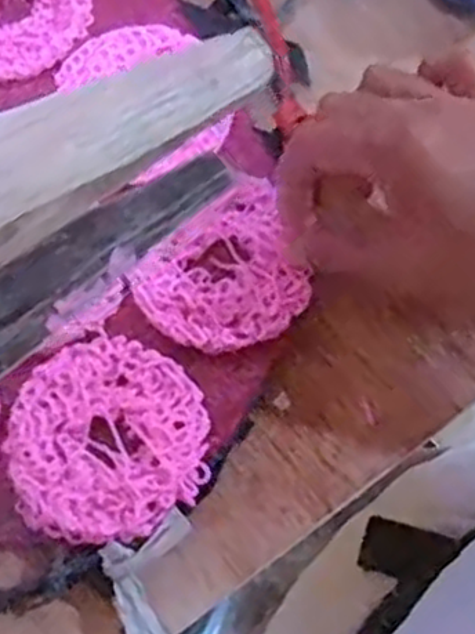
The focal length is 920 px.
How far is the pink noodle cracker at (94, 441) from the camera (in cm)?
36.6
